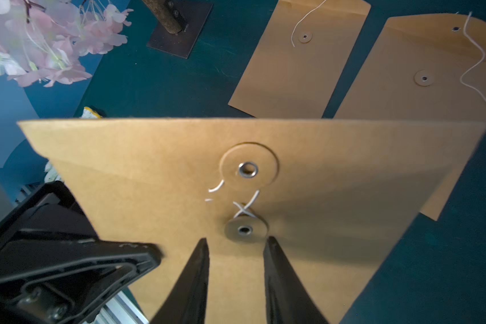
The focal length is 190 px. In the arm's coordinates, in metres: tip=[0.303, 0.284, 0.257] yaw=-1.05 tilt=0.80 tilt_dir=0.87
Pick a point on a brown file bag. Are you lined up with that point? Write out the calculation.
Brown file bag: at (293, 70)
Spot straight below the gripper: (240, 246)
Gap right in the picture ≈ 0.035 m
Gap up in the picture ≈ 0.246 m
Picture right, in the arm's axes = (cos(yaw), sin(yaw)) = (cos(-1.05), sin(-1.05)) = (0.498, -0.867)
Picture up, in the arm's axes = (-sin(yaw), cos(yaw)) = (0.867, 0.498)
Move = gap right * picture right + gap up * picture up = 0.035 * (0.498, -0.867) + 0.246 * (0.867, 0.498) = (0.231, 0.092) m
Target = tip + move = (0.303, 0.284) + (0.231, 0.092) = (0.534, 0.376) m
Length of the move = sqrt(0.231^2 + 0.092^2) = 0.249 m
Lined up (within 0.02 m)? 0.249 >= 0.02, so no
